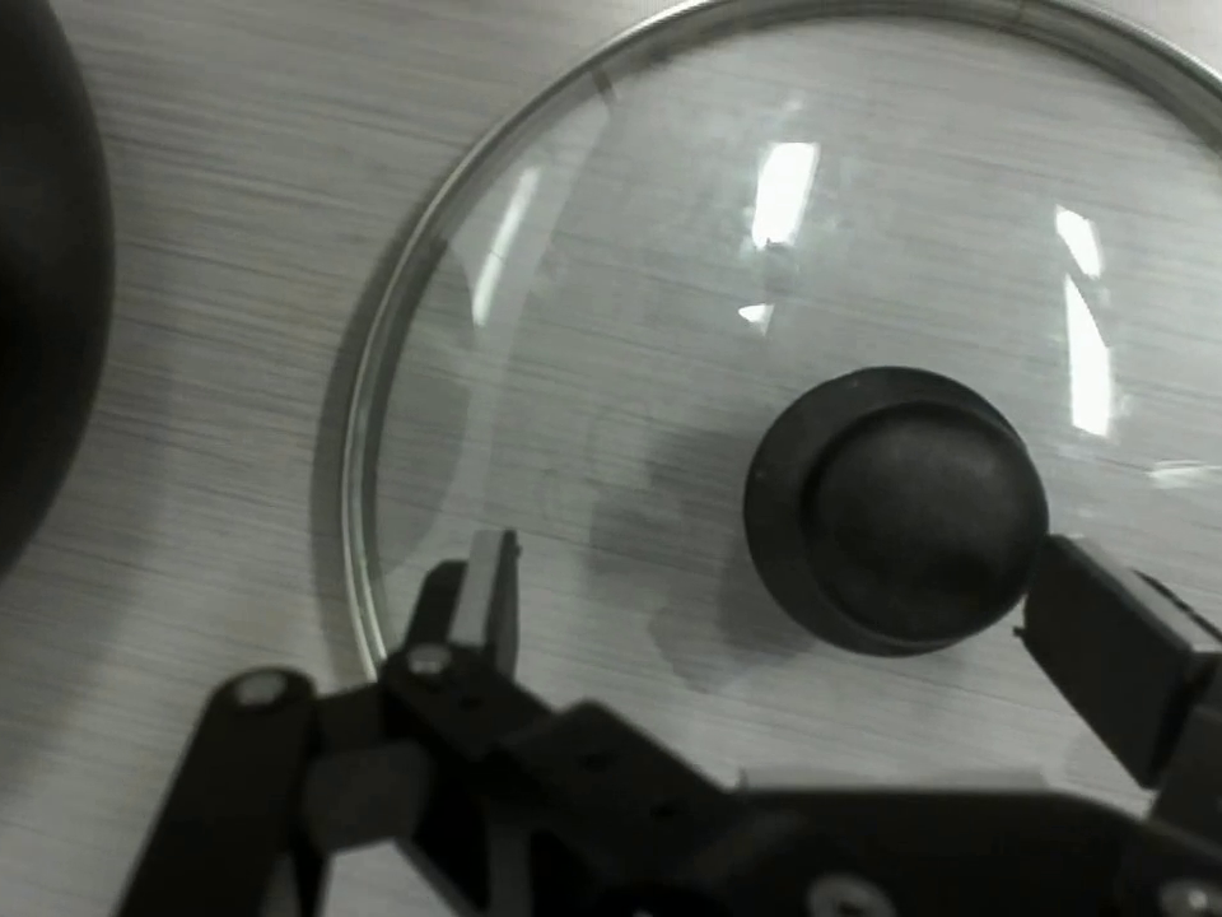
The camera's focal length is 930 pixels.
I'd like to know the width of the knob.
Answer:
The span of the knob from edge to edge is 0.06 m.
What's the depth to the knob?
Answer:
The z-distance from the camera to the knob is 0.18 m.
